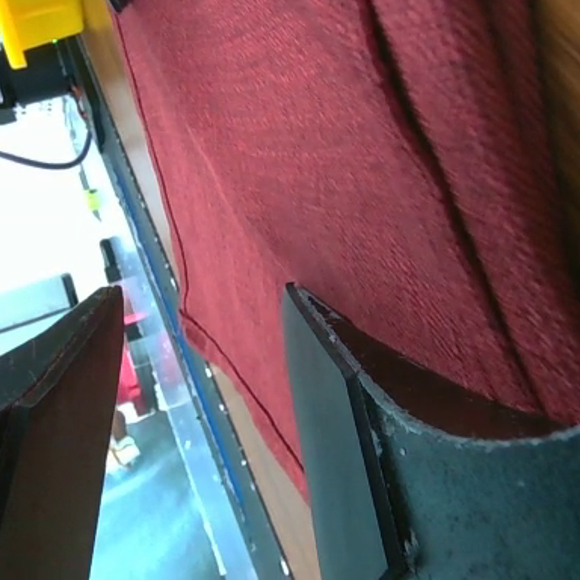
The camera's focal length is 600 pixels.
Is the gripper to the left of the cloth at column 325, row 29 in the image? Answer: yep
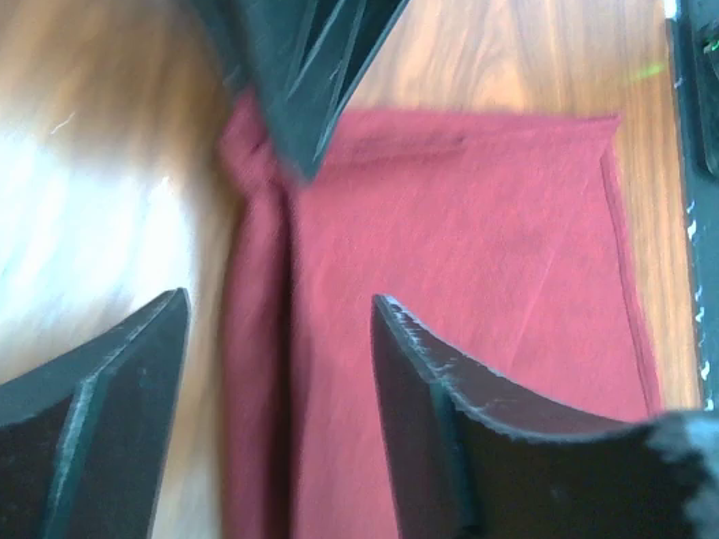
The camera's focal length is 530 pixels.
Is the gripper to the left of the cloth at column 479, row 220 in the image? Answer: yep
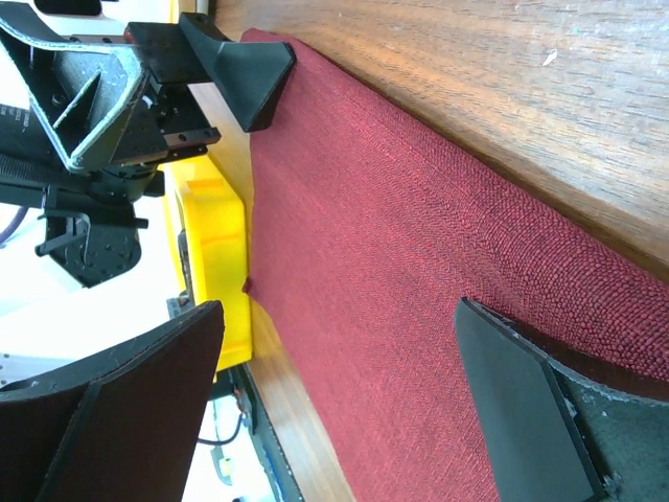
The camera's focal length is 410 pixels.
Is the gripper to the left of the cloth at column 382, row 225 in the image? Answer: yep
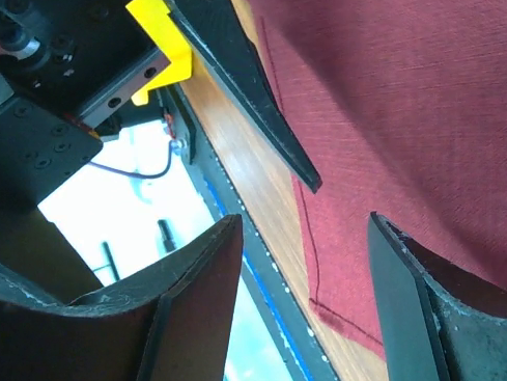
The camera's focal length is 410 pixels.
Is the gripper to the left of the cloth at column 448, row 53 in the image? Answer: yep
